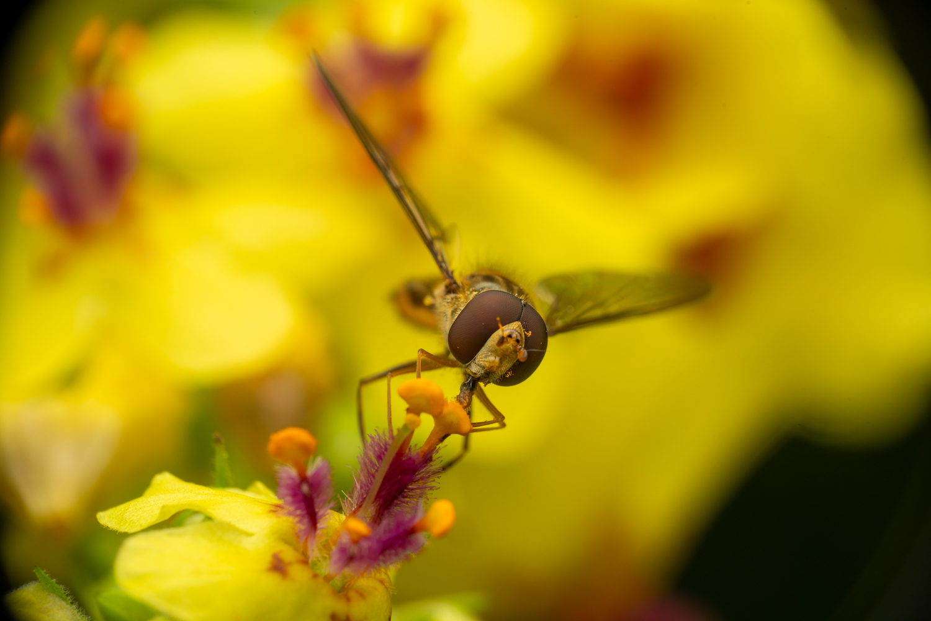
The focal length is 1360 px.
- depth to the marmalade hoverfly at (500, 302): 1.4 inches
